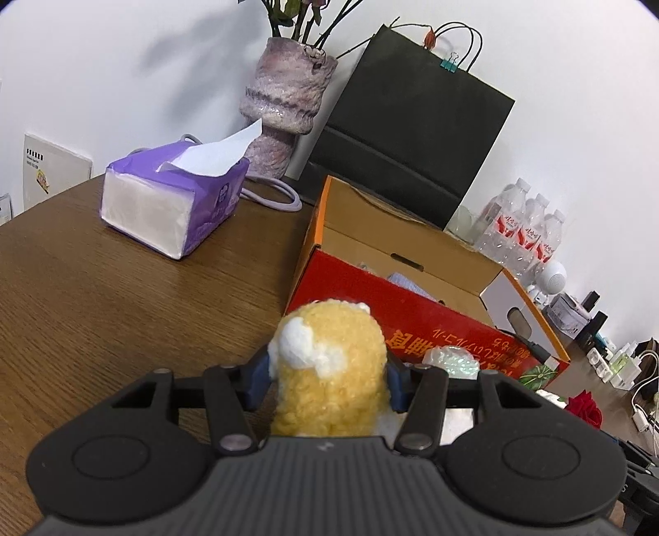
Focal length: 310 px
Question: Next: depth of the surface at (299, 39) minus depth of the surface at (401, 345). [centimetres] Leave out the unit.
Answer: 13.0

Question: Camera-to-surface at (274, 319) range (centimetres)? Leave out the unit.
Answer: 24.3

Question: Does the surface at (305, 351) or the surface at (557, 217) sit farther from the camera?
Answer: surface at (557, 217)

Question: Tell me the distance from the viewpoint to the surface at (249, 275). [centimetres] Leave out the unit.
Answer: 27.5

Question: What depth does the camera see the surface at (248, 18) at (centimetres)? Leave out the unit.
Answer: 43.3

